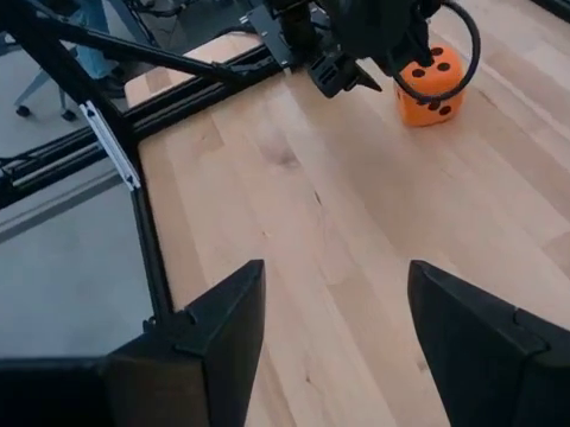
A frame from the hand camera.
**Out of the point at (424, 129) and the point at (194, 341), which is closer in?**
the point at (194, 341)

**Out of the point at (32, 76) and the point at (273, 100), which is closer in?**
the point at (273, 100)

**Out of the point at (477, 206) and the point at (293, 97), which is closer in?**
the point at (477, 206)

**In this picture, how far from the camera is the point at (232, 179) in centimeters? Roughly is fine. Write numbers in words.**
sixty centimetres

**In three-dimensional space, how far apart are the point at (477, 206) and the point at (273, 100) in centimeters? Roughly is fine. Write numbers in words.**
thirty-eight centimetres

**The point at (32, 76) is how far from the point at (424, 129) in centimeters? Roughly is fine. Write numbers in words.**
two hundred ninety-three centimetres

